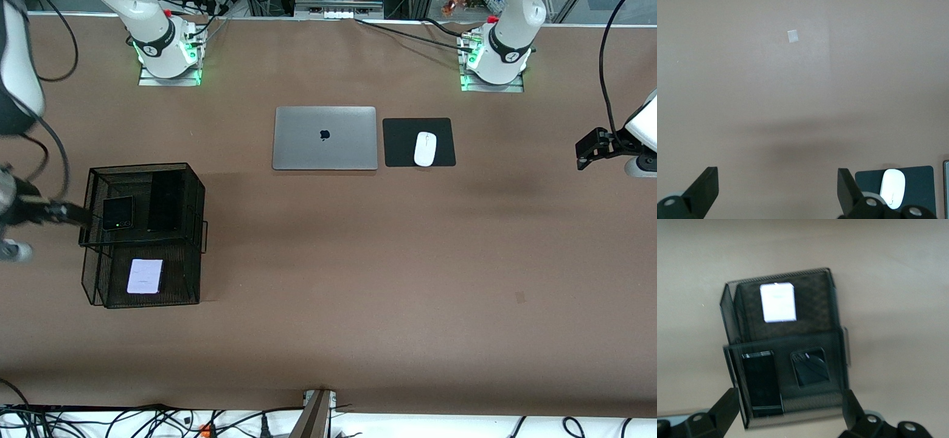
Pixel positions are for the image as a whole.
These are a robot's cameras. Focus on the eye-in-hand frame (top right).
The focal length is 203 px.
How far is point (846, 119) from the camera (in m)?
0.536
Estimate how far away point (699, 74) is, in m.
0.553
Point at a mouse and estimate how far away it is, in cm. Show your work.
Location: (892, 195)
Edge pixels: (880, 187), (904, 190)
Size in the image = √((904 - 880)² + (190 - 187)²) = 24 px
True size ≈ 6.2 cm
Depth = focal length · true size / size in the image = 203 · 6.2 / 24 = 52.4 cm
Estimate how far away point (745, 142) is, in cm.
56.1
